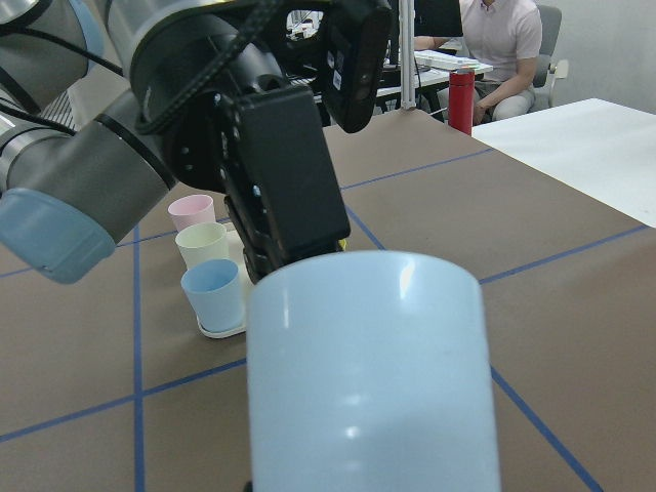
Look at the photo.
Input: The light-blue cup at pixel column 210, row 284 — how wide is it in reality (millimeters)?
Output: 65
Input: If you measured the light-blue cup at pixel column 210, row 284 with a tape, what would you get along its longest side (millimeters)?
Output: 104
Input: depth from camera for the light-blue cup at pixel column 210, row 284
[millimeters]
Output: 667
